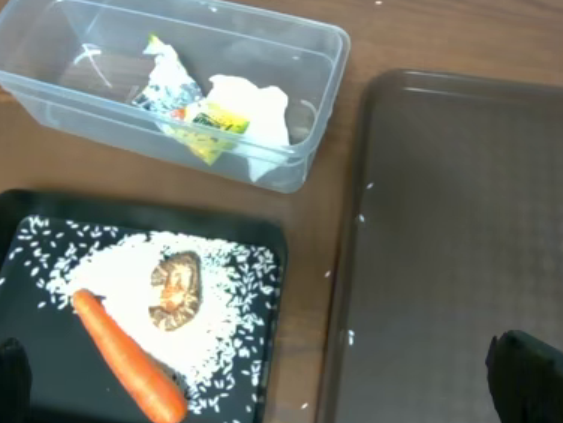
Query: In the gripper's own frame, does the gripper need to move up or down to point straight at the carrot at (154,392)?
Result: Down
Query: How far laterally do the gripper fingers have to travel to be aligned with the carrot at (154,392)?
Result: Left by 7.8 centimeters
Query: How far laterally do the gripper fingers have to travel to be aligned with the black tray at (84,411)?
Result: Left by 13.8 centimeters
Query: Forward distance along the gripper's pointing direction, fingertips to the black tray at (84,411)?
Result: Approx. 19.4 centimeters
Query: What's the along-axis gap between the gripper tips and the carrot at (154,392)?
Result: Approx. 18.7 centimeters
